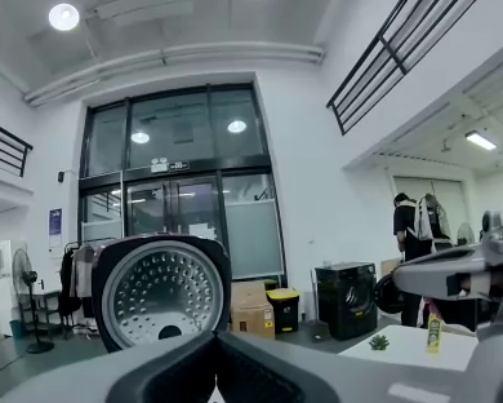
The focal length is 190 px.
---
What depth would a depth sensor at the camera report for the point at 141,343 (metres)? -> about 0.24 m
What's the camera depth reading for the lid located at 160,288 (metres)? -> about 0.29 m
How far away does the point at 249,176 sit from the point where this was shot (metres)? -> about 3.36 m
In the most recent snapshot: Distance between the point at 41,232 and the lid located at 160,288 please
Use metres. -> about 3.79 m
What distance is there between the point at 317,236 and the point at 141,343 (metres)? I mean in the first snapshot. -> about 3.00 m
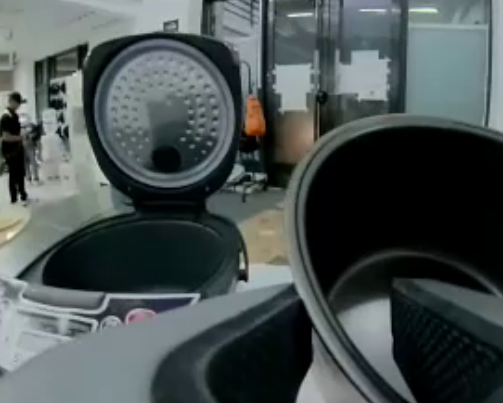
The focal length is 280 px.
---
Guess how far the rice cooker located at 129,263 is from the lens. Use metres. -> about 0.43 m
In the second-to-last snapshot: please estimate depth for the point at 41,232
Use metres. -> about 2.10 m
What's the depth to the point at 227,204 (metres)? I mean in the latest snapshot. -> about 3.08 m
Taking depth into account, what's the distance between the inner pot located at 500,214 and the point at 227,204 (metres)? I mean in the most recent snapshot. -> about 2.98 m
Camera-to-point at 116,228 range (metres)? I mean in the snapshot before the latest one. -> about 2.69 m
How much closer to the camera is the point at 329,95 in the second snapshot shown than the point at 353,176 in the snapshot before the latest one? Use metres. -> 0.55 m
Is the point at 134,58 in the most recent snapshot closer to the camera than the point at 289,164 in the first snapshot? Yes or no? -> yes
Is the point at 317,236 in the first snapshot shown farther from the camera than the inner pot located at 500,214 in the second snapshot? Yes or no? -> yes
